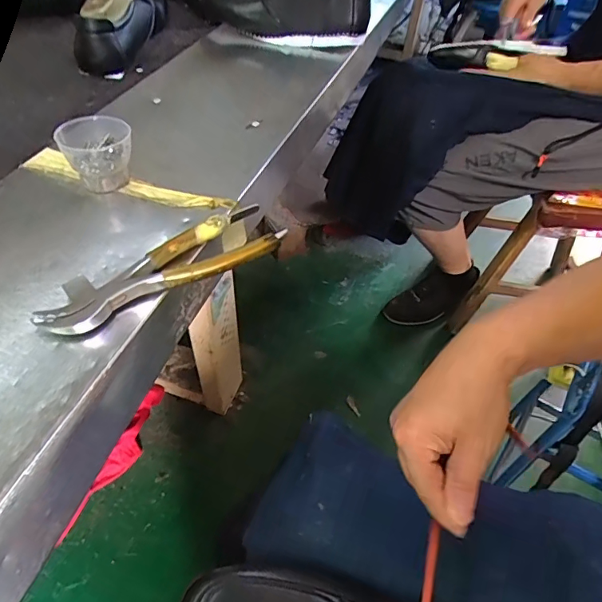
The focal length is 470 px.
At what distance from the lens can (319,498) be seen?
1.294 ft

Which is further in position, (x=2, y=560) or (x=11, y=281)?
(x=11, y=281)

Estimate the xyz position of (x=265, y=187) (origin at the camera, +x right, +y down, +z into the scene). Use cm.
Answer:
(-10.3, -33.1, 136.1)

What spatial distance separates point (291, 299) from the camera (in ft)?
4.204

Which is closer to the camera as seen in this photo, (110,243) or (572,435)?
(110,243)

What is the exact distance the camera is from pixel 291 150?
132.5 cm

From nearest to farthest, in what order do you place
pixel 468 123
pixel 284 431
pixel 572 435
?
pixel 572 435, pixel 468 123, pixel 284 431

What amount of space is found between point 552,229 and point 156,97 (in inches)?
31.17

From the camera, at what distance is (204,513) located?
0.923 metres

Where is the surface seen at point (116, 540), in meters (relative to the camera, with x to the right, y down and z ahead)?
(-0.346, 0.449, 0.879)

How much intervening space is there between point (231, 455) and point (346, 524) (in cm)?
66.1

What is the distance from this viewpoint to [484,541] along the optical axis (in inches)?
14.56

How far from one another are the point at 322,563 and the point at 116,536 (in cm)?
67.6

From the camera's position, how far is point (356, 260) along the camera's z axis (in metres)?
1.396

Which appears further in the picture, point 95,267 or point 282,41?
point 282,41

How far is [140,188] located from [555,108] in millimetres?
737

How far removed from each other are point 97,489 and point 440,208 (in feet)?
2.938

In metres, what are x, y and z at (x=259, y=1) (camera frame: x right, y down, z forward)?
(-0.062, -0.445, 0.696)

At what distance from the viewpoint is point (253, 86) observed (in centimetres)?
75.8

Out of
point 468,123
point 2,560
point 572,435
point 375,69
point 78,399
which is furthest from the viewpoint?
point 375,69

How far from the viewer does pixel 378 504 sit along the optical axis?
0.395 meters

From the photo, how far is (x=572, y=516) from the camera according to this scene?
0.392 meters

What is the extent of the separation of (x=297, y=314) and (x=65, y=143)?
0.879 m
